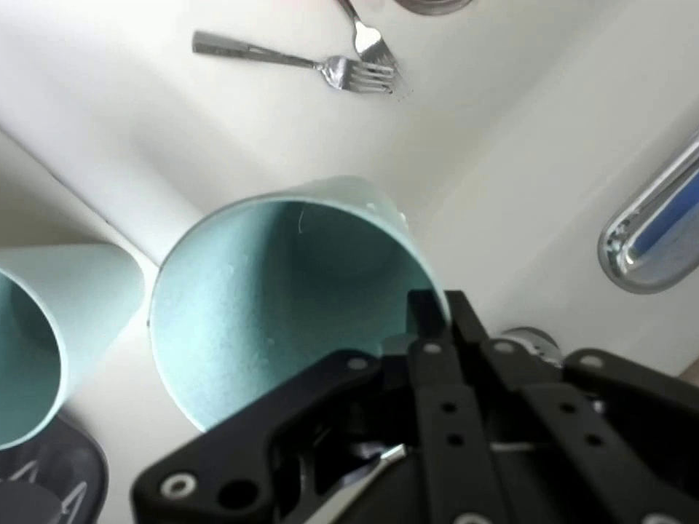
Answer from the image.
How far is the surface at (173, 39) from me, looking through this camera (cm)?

Its depth is about 48.7 cm.

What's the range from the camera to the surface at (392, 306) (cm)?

Approximately 23.0 cm.

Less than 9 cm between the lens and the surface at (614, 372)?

No

